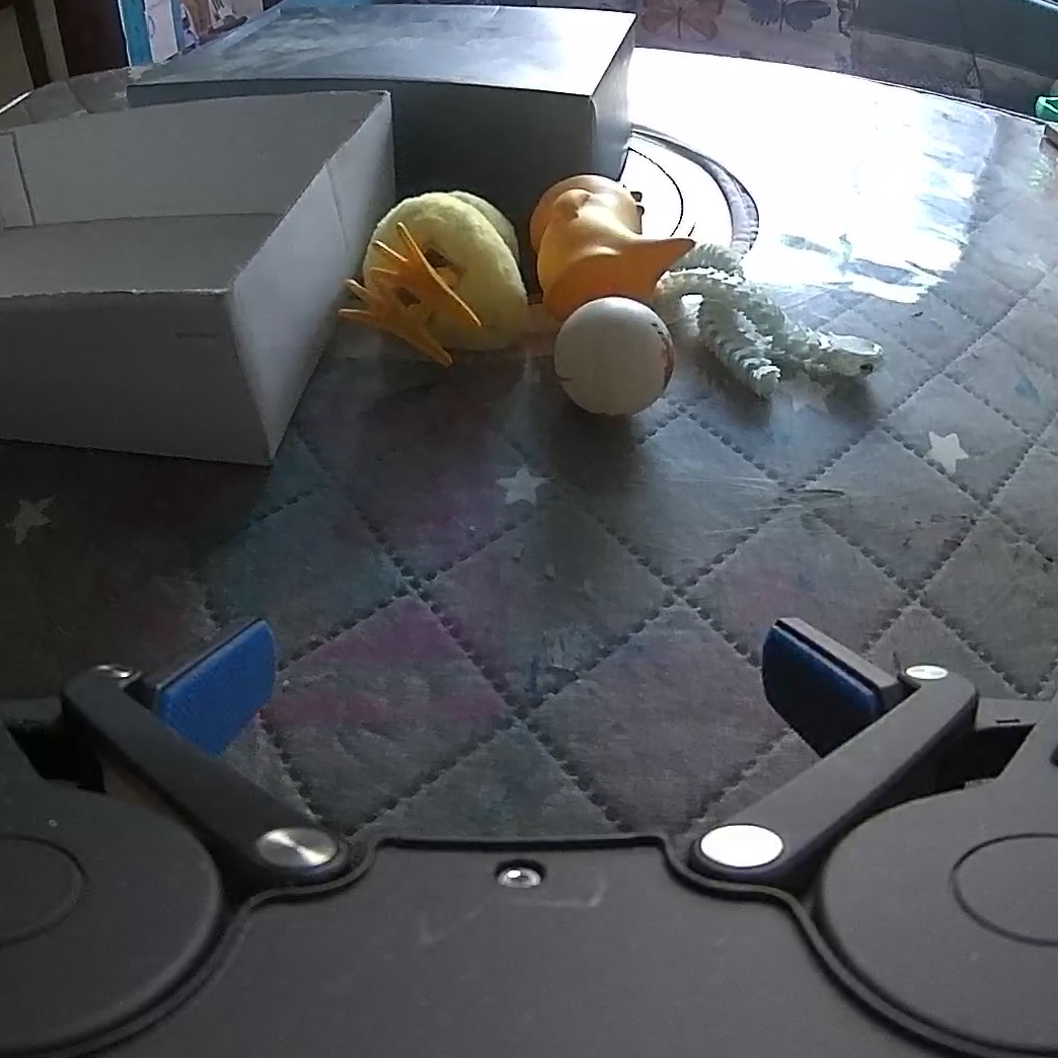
**Is the pale green knitted toy at (754, 336) the wrong answer to 'which is more to the right in this image, the pale green knitted toy at (754, 336) or the yellow plush toy at (445, 271)?'**
No.

**Which direction should a lid resting on the pale green knitted toy at (754, 336) be shifted in the image to cover the yellow plush toy at (445, 271) instead, right or left?**
Left.

